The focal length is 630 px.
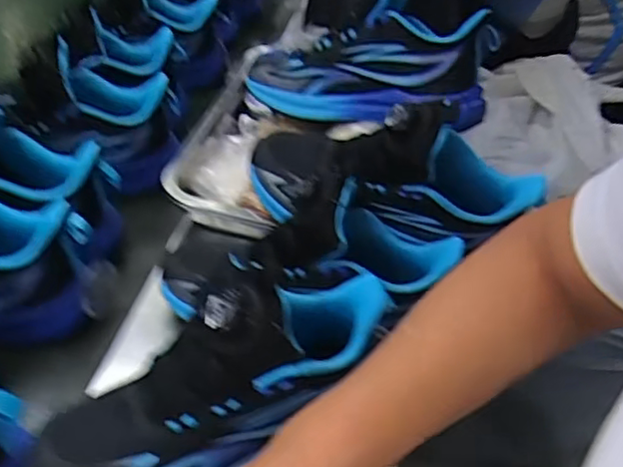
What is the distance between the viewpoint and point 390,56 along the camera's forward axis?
1.954 ft

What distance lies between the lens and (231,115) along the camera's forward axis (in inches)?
30.12

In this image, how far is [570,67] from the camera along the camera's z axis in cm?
115.6

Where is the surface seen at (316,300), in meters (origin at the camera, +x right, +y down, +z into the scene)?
(0.004, 0.049, 0.453)

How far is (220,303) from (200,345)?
0.104 feet

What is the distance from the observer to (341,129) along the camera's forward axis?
25.16 inches

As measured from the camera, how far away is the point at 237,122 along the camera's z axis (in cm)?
76.9

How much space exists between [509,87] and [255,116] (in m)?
0.537

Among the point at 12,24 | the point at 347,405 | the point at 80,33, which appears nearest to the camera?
the point at 347,405

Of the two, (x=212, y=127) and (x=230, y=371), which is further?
(x=212, y=127)

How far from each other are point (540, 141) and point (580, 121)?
127 millimetres

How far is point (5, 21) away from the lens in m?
1.031

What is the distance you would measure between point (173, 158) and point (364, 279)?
32.1 centimetres

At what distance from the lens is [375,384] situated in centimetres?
29.2

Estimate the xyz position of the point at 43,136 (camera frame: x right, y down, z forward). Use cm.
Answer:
(-26.0, -9.4, 62.6)

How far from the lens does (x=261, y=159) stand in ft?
1.828

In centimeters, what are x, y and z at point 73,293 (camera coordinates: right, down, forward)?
(-19.3, 4.9, 51.8)

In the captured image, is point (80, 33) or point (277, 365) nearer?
point (277, 365)

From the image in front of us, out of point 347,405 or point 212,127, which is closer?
point 347,405

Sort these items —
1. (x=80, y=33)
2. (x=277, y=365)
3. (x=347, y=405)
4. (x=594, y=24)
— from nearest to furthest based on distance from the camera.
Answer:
(x=347, y=405), (x=277, y=365), (x=80, y=33), (x=594, y=24)

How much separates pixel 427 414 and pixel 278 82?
0.427 m

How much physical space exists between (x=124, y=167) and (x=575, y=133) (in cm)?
75.2

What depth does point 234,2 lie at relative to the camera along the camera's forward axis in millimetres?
1035
